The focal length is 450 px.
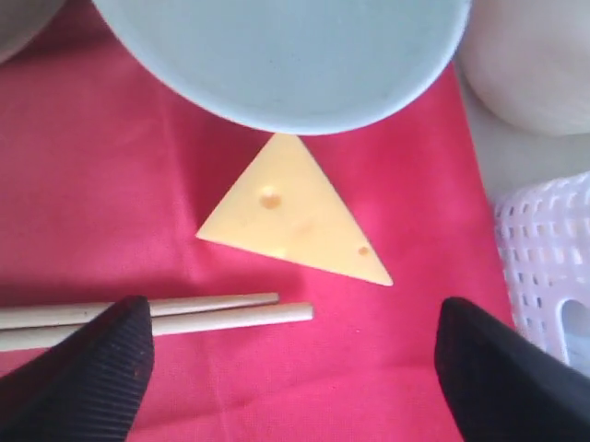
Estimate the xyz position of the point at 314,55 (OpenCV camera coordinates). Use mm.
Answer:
(9, -61, 189)

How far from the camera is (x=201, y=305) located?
17.4 centimetres

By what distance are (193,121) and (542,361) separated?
0.142 m

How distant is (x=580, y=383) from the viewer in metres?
0.078

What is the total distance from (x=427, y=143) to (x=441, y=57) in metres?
0.051

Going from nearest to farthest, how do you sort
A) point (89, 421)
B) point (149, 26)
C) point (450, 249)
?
point (89, 421)
point (149, 26)
point (450, 249)

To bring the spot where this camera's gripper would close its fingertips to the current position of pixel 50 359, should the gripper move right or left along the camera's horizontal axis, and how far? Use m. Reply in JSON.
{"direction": "left", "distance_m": 0.046}

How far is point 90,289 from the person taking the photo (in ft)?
0.550

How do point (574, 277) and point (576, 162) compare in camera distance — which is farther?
point (576, 162)

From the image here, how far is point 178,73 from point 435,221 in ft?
0.403

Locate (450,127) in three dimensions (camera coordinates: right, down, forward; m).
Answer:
(0.068, -0.033, 0.198)

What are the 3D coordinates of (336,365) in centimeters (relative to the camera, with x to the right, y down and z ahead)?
(1.8, 6.6, 18.7)

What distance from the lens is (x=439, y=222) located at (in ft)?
0.643

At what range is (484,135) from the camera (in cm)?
21.5

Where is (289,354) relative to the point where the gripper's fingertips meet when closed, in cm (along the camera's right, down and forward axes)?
(-0.3, 2.7, 6.3)

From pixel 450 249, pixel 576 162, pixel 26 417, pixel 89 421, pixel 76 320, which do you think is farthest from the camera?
pixel 576 162

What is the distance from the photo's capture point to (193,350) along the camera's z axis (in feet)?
0.571

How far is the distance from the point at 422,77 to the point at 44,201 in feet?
0.458

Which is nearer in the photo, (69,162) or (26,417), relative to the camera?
(26,417)

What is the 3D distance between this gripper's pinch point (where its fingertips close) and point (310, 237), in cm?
4.5

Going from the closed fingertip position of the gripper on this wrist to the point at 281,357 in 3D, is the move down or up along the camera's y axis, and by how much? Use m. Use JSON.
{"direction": "down", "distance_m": 0.028}

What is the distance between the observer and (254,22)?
0.612 feet

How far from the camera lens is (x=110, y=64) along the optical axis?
0.174 m

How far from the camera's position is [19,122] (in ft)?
0.543

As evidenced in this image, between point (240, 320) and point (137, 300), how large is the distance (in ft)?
0.230

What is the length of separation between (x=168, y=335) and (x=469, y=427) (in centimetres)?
11.2
